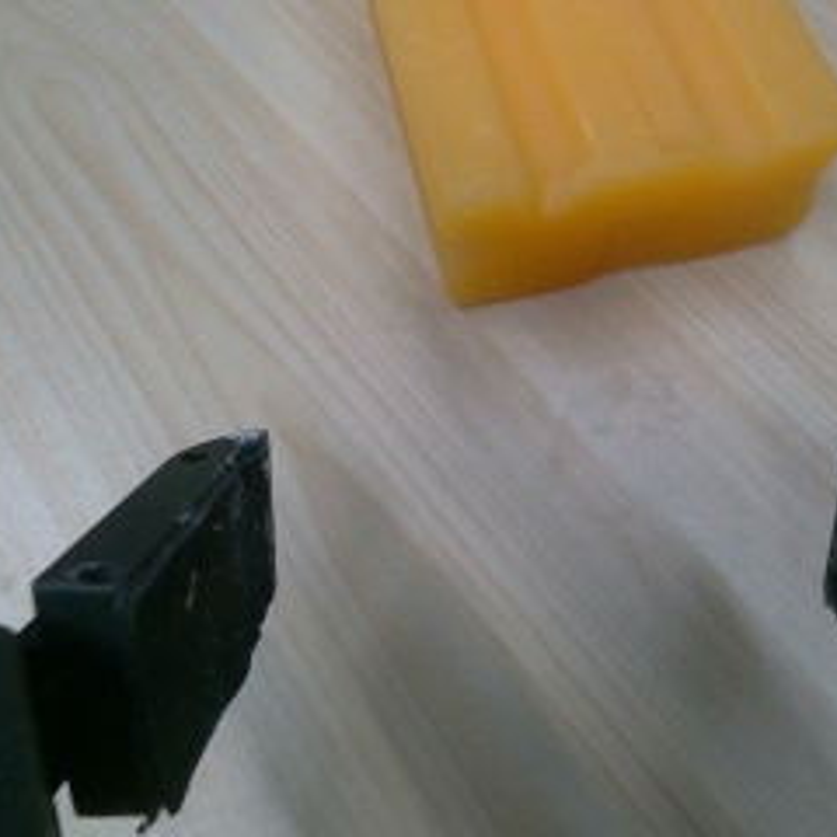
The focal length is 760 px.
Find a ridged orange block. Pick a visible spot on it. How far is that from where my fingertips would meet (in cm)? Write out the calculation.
Where the fingertips would meet: pixel (536, 462), depth ≈ 11.2 cm
Ridged orange block: pixel (629, 127), depth ≈ 12.4 cm
Forward = object depth - fingertip depth = 12.4 - 11.2 = 1.2 cm
Right of the fingertips ≈ 1.6 cm
Down from the fingertips ≈ -5.4 cm
Total distance = √(forward² + right² + down²) = √(1.2² + 1.6² + (-5.4)²) = 5.8 cm
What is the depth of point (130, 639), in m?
0.06
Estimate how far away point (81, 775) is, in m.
0.07
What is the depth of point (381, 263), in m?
0.15
